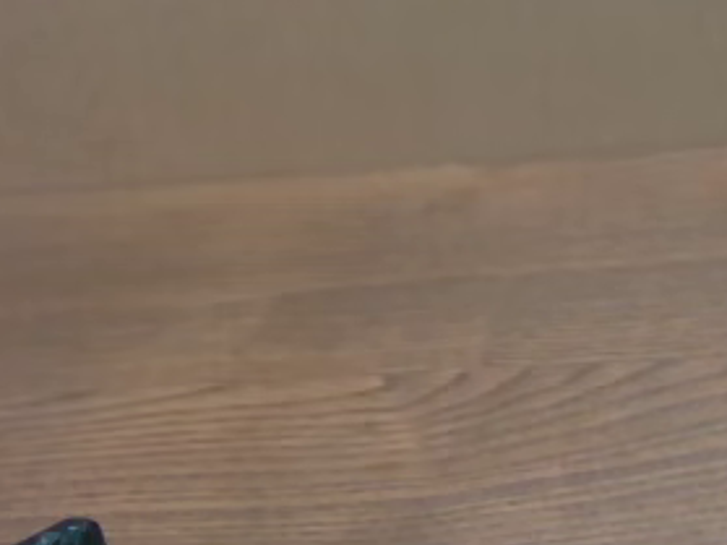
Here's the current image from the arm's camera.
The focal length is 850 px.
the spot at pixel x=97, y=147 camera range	67 cm
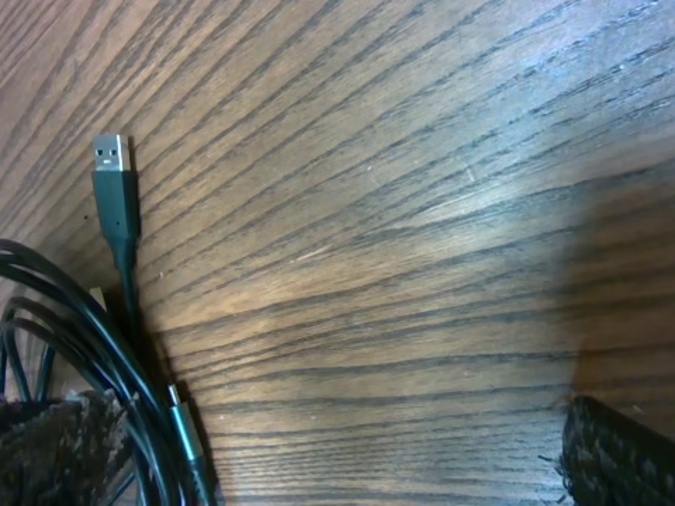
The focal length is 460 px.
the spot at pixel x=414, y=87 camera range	11 cm
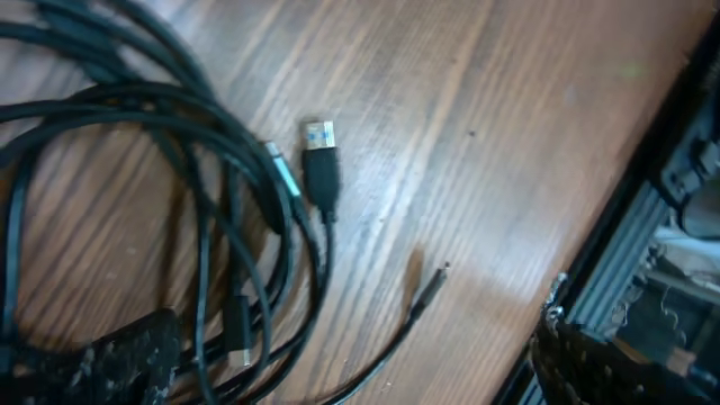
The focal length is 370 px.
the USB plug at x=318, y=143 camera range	18 cm
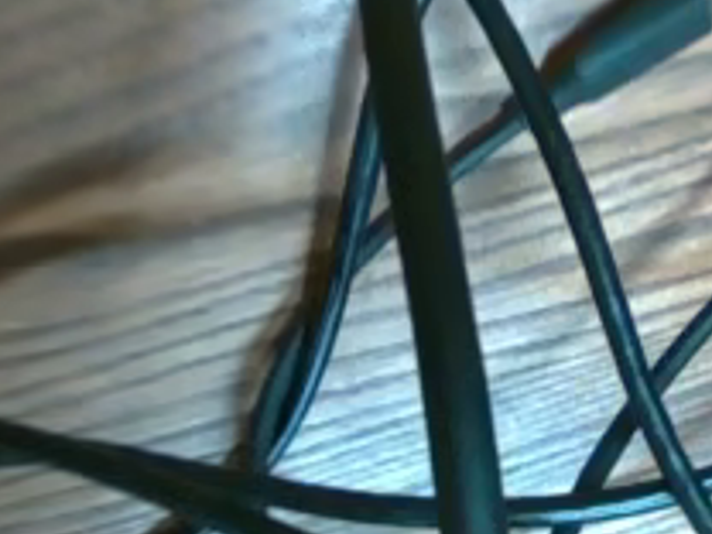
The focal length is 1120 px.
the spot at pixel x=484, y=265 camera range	20 cm
